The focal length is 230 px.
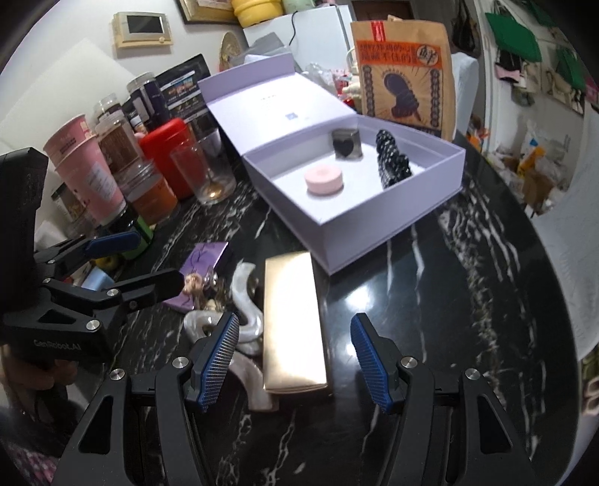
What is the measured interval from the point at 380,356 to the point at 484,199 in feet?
0.91

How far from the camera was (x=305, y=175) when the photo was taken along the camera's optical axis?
0.962 feet

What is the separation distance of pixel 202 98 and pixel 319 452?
58.1cm

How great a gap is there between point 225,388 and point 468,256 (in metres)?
0.25

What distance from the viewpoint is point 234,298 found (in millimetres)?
174

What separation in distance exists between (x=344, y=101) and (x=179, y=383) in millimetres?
667

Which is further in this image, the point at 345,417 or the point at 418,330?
the point at 418,330

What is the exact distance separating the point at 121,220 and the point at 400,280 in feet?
1.26

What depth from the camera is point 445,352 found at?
0.13m

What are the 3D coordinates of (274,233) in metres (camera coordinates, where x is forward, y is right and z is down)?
(0.268, -0.023, -0.025)

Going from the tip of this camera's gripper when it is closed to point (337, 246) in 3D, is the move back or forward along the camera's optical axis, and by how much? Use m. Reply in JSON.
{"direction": "forward", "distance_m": 0.062}

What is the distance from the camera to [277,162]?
1.140 feet

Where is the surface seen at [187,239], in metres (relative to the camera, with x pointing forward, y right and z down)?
(0.313, -0.158, -0.023)

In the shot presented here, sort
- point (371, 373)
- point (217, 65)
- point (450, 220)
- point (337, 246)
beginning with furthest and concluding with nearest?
1. point (217, 65)
2. point (450, 220)
3. point (337, 246)
4. point (371, 373)

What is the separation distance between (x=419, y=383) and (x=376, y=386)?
18 mm

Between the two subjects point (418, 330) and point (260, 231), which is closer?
point (418, 330)

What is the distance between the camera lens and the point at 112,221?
275 mm

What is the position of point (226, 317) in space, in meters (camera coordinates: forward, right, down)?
(0.109, -0.034, 0.031)

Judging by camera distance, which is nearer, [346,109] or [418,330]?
[418,330]

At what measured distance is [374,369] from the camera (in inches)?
3.11

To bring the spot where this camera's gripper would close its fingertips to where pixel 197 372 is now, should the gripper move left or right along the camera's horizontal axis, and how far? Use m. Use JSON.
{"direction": "left", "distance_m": 0.037}

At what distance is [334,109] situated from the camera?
0.35 m

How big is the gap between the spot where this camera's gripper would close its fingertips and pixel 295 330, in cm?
0.9

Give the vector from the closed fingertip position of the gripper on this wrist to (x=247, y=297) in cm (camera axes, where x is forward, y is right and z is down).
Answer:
(4.2, -3.7, -0.4)

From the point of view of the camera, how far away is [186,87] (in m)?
0.36

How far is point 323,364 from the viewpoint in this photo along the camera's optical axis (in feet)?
0.37

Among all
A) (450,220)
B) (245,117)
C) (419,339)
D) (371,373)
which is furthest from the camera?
(245,117)
